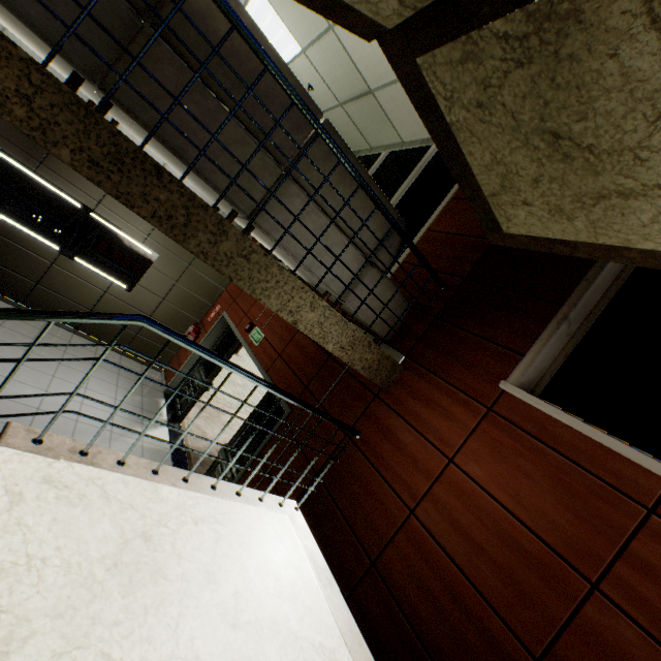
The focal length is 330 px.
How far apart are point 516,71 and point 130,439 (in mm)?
6389

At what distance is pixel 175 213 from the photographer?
1.92m

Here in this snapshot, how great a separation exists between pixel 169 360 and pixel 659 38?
894cm

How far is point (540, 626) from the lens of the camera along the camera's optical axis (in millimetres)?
1806

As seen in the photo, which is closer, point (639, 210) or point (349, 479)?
point (639, 210)

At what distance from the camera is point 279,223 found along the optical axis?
2484 mm

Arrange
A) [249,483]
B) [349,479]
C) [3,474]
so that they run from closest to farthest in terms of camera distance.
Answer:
[3,474] → [349,479] → [249,483]

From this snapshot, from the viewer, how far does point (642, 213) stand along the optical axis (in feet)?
6.58

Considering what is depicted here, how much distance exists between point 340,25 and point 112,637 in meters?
3.40

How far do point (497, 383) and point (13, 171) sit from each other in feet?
27.0

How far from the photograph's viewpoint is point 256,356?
5.45 m

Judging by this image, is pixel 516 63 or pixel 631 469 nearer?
pixel 516 63

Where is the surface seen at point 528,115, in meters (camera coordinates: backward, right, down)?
(-1.95, 1.17, -1.27)

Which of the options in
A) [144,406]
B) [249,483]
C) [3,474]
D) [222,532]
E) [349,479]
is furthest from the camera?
[144,406]

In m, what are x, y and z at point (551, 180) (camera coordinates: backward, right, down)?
(-2.24, 1.49, -1.02)

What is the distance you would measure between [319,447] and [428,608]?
165 centimetres

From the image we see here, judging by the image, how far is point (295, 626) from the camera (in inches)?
80.7

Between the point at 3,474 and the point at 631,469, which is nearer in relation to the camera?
the point at 3,474

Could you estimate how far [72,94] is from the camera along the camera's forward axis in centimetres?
156

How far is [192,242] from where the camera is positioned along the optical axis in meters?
2.01

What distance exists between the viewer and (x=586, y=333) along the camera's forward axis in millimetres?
2555

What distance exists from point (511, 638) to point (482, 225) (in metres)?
3.10

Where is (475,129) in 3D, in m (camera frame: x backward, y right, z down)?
(-2.29, 1.00, -1.39)
